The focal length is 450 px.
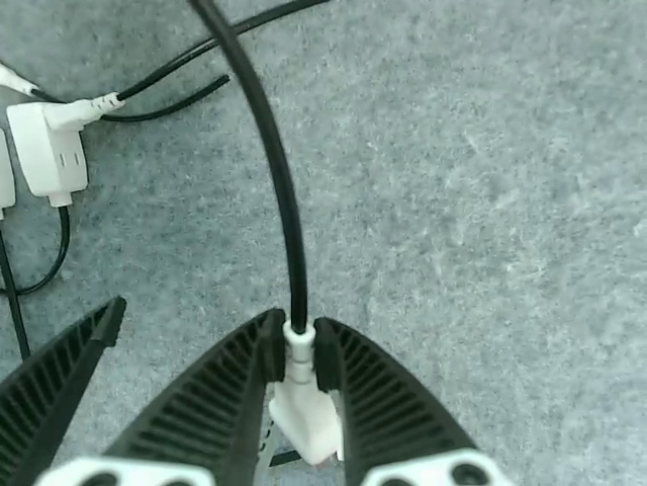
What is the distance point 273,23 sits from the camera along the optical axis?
24.9 cm

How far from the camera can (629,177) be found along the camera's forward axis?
0.219 metres

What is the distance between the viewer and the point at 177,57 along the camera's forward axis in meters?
0.261

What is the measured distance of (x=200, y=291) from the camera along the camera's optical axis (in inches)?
10.56

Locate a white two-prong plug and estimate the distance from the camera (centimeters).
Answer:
(306, 415), 11.8 centimeters

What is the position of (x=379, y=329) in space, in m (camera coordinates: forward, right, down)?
(0.250, 0.024, 0.047)

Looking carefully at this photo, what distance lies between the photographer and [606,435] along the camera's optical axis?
0.758 ft

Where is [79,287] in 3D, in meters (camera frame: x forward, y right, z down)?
(0.286, -0.159, 0.027)

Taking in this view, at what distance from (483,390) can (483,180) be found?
11.0cm

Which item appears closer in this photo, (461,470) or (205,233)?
(461,470)

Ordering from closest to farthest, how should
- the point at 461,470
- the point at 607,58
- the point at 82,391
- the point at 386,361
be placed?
the point at 461,470 → the point at 386,361 → the point at 82,391 → the point at 607,58

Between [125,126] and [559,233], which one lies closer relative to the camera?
[559,233]

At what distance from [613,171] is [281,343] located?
0.625 feet

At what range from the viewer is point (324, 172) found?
0.249 m

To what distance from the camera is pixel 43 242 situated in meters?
0.289

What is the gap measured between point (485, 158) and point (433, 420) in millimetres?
172

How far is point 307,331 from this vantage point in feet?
0.404

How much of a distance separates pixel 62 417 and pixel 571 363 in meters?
0.223
